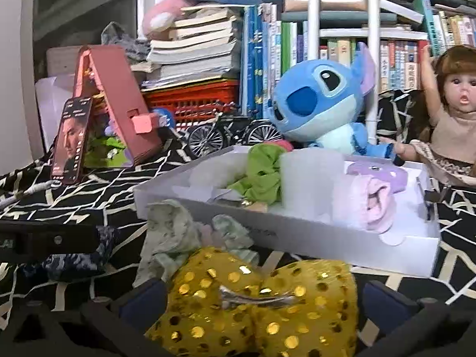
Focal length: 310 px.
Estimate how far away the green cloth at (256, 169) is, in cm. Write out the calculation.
Real span ≈ 6.6 cm
Opposite edges: (252, 203), (260, 143)
Apparent span = √((260 - 252)² + (203 - 143)²) = 61 px
Distance = focal length · real span / apparent span = 310 · 6.6 / 61 = 33.5 cm
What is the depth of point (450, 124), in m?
0.398
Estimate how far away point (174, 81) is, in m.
0.567
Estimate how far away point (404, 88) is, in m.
0.507
